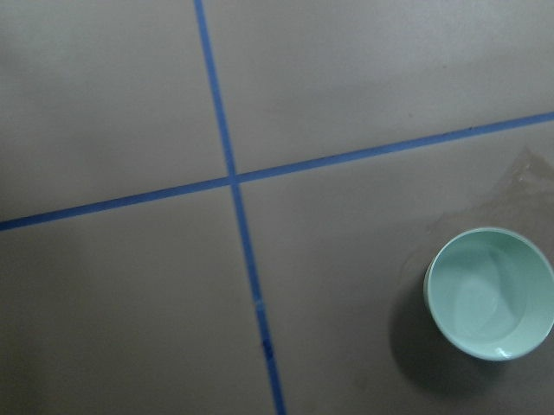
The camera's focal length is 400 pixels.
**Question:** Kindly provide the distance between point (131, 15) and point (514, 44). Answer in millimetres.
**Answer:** 439mm

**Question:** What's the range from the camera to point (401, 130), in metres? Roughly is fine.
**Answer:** 0.44m

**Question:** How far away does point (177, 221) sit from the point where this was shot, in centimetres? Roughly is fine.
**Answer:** 42cm

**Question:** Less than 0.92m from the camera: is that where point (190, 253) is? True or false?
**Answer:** True

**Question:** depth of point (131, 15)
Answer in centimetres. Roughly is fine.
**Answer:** 46cm

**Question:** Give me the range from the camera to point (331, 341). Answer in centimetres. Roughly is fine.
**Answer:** 40cm

